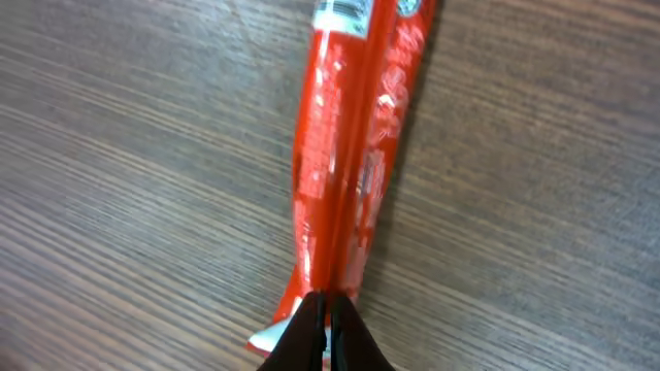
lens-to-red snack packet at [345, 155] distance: 9.5 centimeters.
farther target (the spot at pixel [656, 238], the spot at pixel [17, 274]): The spot at pixel [17, 274].
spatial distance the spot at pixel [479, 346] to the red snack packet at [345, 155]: 7.7 centimeters.
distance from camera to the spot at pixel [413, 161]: 10.2 centimeters.
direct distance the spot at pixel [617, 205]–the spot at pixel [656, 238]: 1.3 centimeters.
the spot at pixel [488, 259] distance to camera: 10.2 centimeters.
